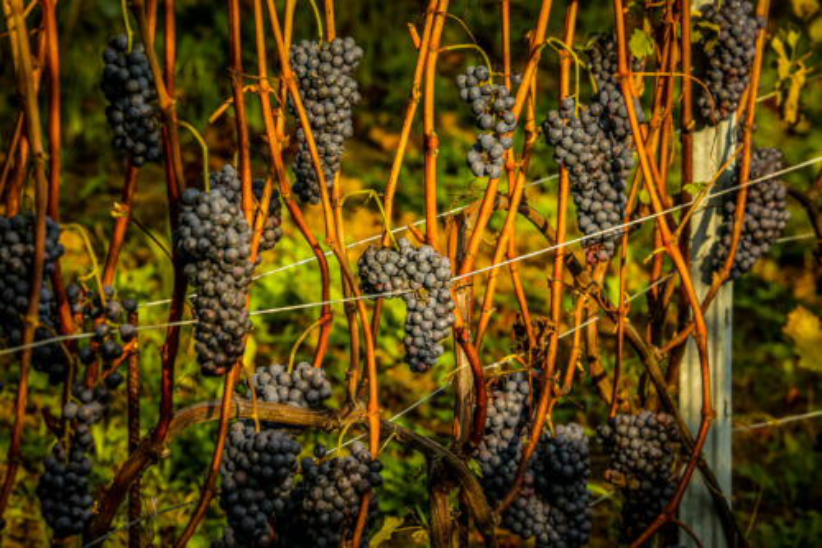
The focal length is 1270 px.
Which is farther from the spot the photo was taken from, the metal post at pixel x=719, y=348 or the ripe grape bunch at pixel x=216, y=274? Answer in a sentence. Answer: That's the metal post.
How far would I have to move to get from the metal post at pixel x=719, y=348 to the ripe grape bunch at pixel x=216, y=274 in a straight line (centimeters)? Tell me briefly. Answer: Just about 64 centimeters.
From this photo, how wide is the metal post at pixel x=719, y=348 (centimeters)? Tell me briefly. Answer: Around 4 centimeters, I'd say.
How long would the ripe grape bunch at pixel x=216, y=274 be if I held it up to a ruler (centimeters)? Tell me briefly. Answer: About 16 centimeters, I think.
